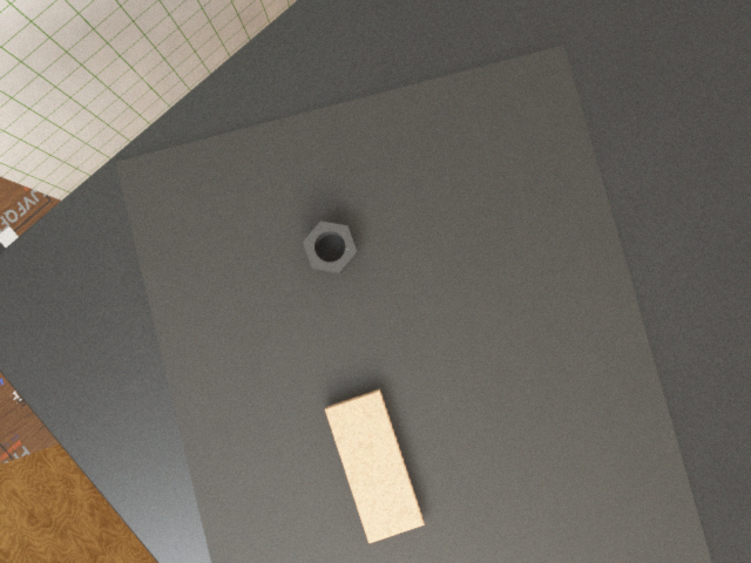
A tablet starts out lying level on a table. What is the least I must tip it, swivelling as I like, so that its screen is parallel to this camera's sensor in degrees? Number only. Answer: 4
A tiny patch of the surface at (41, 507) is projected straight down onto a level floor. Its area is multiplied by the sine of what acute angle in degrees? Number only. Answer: 0
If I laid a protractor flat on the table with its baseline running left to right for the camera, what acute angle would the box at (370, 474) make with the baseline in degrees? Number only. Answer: 71
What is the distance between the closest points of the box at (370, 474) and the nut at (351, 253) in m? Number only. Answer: 0.083
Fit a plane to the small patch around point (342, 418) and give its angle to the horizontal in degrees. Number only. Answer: 0
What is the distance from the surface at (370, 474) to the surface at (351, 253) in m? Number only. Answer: 0.147
